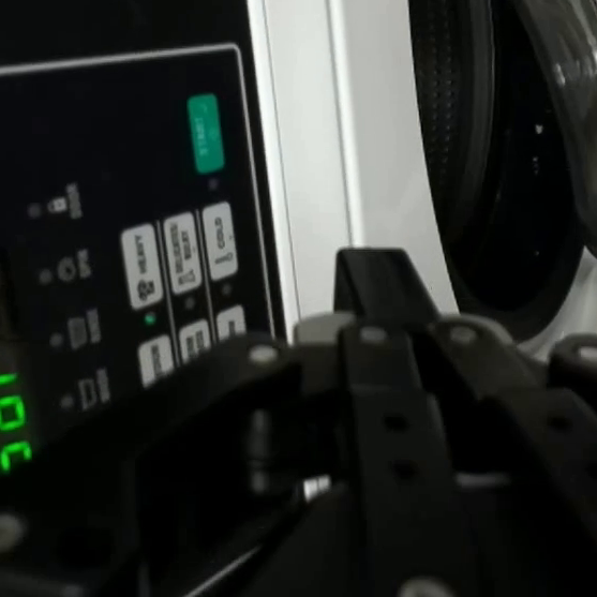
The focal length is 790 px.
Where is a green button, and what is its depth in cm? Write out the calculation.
Location: (204, 110)
Edge pixels: (201, 95), (210, 171)
Apparent span = √((210 − 201)² + (171 − 95)²) = 77 px
True span ≈ 2.3 cm
Depth = focal length × true span / apparent span = 790 × 2.3 / 77 = 23.6 cm
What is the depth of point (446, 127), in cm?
74.7
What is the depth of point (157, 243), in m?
0.229
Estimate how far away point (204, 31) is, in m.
0.237
